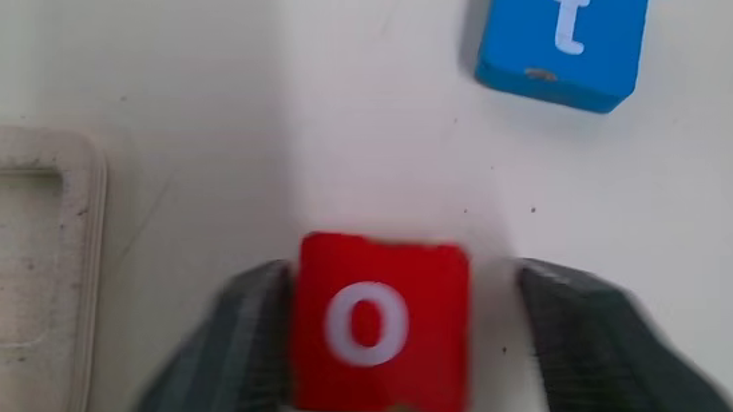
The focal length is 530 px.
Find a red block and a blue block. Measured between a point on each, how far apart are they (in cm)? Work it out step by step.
Red block: pixel (380, 320), depth ≈ 9.6 cm
Blue block: pixel (567, 14), depth ≈ 11.1 cm
Difference in the image plane ≈ 7.5 cm
Depth difference = 11.1 − 9.6 = 1.5 cm
Total distance = √(difference in the image plane² + depth difference²) = √(7.5² + 1.5²) = 7.6 cm
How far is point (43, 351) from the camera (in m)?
0.10
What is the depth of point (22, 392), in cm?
9.4
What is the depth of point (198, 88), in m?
0.12
